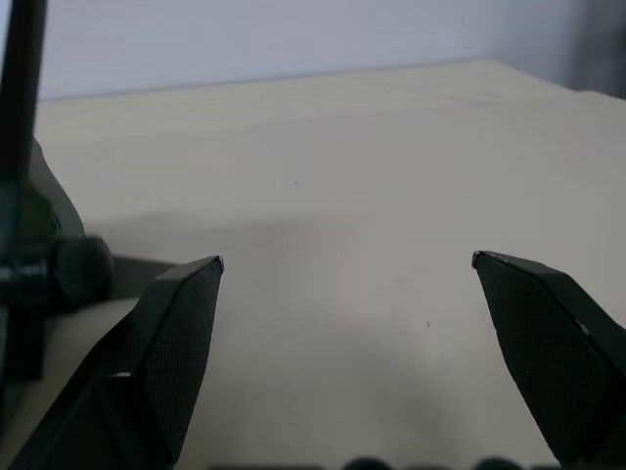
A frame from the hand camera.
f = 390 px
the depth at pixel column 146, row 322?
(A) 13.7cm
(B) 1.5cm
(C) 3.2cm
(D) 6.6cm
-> D
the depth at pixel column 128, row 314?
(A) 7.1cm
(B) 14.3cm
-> A
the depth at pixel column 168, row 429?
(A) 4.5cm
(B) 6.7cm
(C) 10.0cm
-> B
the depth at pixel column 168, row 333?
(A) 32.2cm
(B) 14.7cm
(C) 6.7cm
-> C
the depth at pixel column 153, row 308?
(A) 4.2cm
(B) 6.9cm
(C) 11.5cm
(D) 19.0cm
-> B
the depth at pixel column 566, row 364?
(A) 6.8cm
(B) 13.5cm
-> A
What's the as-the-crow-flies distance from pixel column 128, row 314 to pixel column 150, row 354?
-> 1.3cm
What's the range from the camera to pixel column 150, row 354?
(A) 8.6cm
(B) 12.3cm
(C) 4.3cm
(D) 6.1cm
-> D
